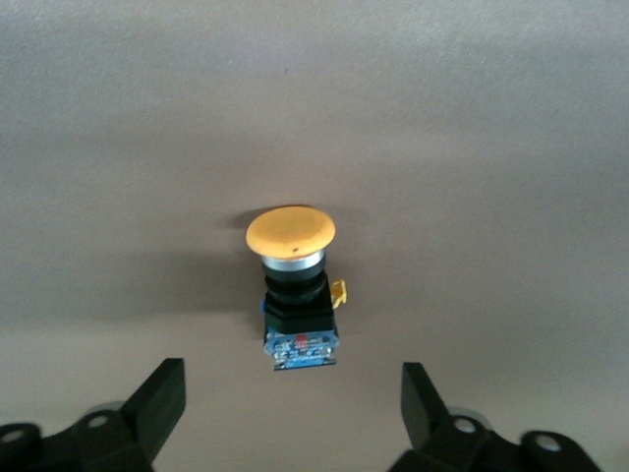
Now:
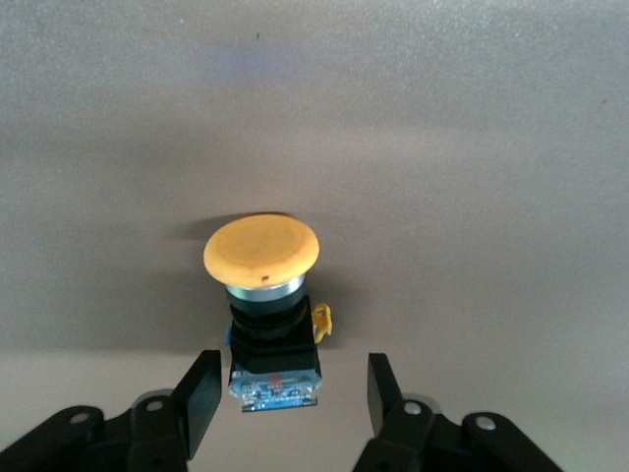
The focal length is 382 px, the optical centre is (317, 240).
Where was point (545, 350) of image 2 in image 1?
[531, 323]
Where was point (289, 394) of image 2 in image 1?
[312, 354]
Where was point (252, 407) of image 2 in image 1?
[282, 366]
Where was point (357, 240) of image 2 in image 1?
[364, 227]
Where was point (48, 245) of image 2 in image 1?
[122, 234]
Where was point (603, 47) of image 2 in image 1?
[550, 70]
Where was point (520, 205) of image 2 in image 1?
[497, 195]
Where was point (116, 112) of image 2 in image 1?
[180, 129]
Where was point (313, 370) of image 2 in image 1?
[332, 331]
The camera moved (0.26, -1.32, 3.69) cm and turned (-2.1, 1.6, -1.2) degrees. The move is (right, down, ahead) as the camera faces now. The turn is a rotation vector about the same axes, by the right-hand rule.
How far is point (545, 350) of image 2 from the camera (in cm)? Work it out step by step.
Match in image 1: (531, 323)
Lens distortion: small
Without the rotation = (531, 323) rotated by (2.1, -1.6, 1.2) degrees = (514, 312)
Shift in y = 312 − 350 = -38 px
Pixels from centre = 312 − 240 = 72 px
Depth = (focal length × move down − pixels from centre × move ahead) ÷ shift = (382 × (-1.32) − 72 × 3.69) ÷ (-38) = (-504.24 − 265.68) ÷ (-38) = -769.92 ÷ (-38) = 20.3 cm
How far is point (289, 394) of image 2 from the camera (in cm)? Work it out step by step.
Match in image 1: (312, 354)
Lens distortion: small
Without the rotation = (312, 354) rotated by (2.1, -1.6, 1.2) degrees = (299, 339)
Shift in y = 339 − 394 = -55 px
Pixels from centre = 339 − 240 = 99 px
Depth = (focal length × move down − pixels from centre × move ahead) ÷ shift = (382 × (-1.32) − 99 × 3.69) ÷ (-55) = (-504.24 − 365.31) ÷ (-55) = -869.55 ÷ (-55) = 15.8 cm
